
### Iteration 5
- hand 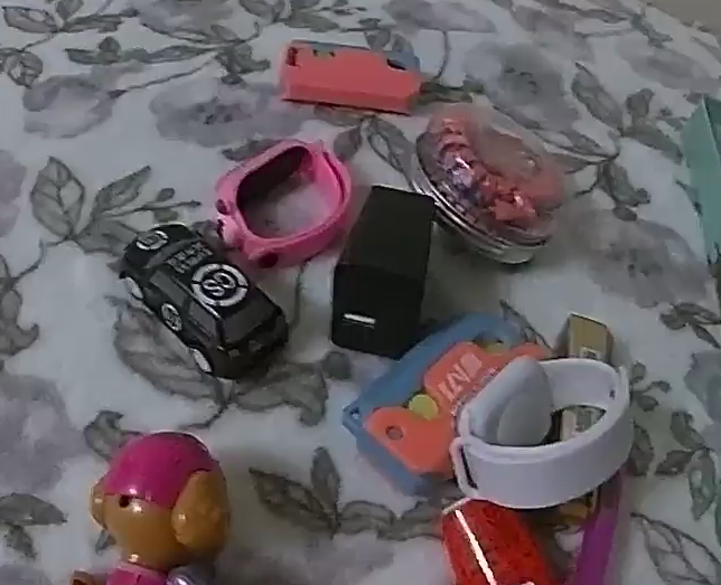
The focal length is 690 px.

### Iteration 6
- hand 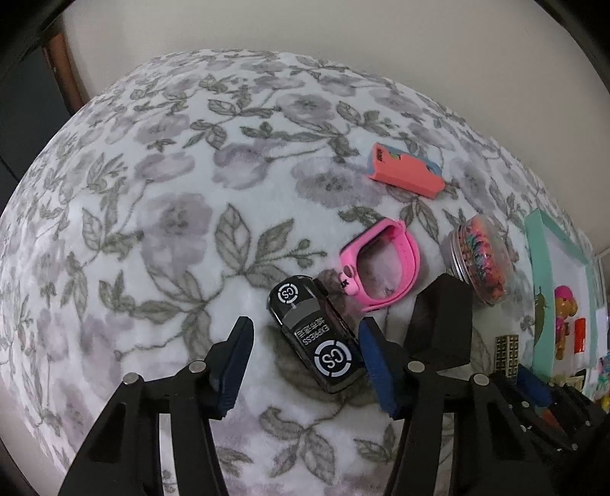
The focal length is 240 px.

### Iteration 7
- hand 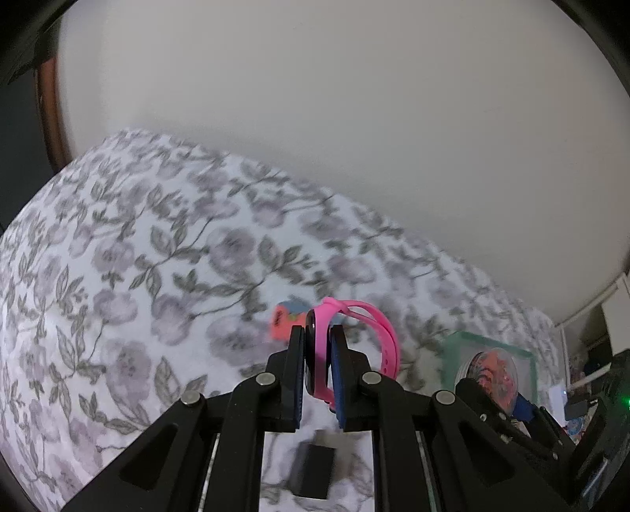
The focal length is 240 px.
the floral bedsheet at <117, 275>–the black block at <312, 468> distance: 30 cm.
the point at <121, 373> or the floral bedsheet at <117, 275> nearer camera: The point at <121, 373>.
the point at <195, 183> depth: 34 cm.
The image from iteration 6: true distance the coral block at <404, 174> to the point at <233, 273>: 16 cm.
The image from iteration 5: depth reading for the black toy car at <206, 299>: 23 cm.
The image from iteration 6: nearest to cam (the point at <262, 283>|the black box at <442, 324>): The black box at <442, 324>.
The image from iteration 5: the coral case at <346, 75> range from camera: 33 cm.
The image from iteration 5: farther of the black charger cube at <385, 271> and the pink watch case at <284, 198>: The pink watch case.
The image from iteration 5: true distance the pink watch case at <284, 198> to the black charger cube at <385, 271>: 9 cm.
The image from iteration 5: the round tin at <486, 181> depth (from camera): 27 cm.
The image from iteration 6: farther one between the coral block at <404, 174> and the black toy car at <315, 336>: The coral block.
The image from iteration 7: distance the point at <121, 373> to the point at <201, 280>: 14 cm.
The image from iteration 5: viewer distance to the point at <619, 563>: 22 cm.
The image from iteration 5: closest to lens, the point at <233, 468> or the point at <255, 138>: The point at <233, 468>.
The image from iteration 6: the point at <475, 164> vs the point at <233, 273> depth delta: 8 cm.
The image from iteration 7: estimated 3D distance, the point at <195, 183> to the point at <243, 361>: 29 cm.
